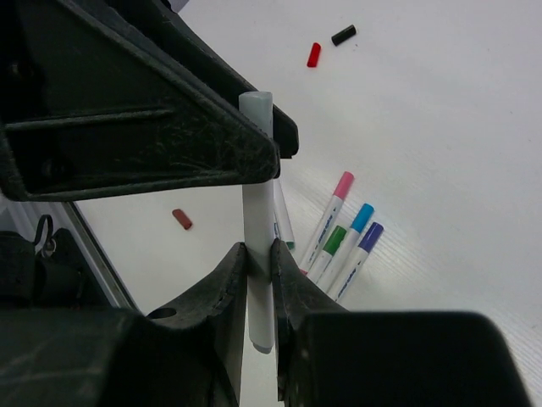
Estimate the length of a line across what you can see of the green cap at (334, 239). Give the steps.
True size ≈ 3.0 cm
Edges: (328, 252), (342, 227)
Size in pixels = √((342 - 328)² + (252 - 227)²) = 29 px
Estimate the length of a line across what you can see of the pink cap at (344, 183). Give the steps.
True size ≈ 2.9 cm
Edges: (338, 196), (350, 173)
Size in pixels = √((350 - 338)² + (196 - 173)²) = 26 px
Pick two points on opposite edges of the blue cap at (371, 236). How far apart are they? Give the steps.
True size ≈ 3.0 cm
Edges: (363, 250), (379, 224)
Size in pixels = √((379 - 363)² + (250 - 224)²) = 31 px
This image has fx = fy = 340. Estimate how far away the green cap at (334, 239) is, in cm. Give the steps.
Distance from the camera = focal length × true size / size in pixels = 340 × 3.0 / 29 = 35.2 cm
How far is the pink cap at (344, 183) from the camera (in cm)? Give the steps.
Distance from the camera = focal length × true size / size in pixels = 340 × 2.9 / 26 = 37.9 cm
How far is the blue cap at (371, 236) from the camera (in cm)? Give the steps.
Distance from the camera = focal length × true size / size in pixels = 340 × 3.0 / 31 = 32.9 cm
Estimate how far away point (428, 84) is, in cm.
36.3
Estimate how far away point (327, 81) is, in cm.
41.3
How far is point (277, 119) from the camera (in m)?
0.128
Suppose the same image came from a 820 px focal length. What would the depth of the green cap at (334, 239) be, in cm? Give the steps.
Distance from the camera = focal length × true size / size in pixels = 820 × 3.0 / 29 = 84.8 cm
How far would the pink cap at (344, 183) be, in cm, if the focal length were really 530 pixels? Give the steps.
Distance from the camera = focal length × true size / size in pixels = 530 × 2.9 / 26 = 59.1 cm
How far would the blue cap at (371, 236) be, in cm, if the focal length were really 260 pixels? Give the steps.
Distance from the camera = focal length × true size / size in pixels = 260 × 3.0 / 31 = 25.2 cm
